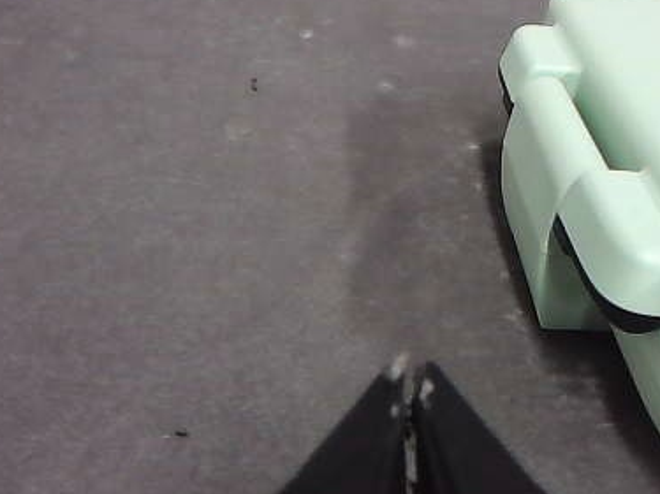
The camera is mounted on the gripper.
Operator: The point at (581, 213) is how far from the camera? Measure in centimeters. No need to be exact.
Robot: ~25 cm
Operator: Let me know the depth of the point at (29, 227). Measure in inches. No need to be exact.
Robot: ~13 in
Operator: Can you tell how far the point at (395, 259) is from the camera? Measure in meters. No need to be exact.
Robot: ~0.33 m
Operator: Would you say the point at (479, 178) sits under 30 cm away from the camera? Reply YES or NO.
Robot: NO
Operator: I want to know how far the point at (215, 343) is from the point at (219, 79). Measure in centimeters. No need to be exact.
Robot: ~21 cm
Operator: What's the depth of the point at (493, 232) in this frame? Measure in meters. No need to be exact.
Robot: ~0.35 m
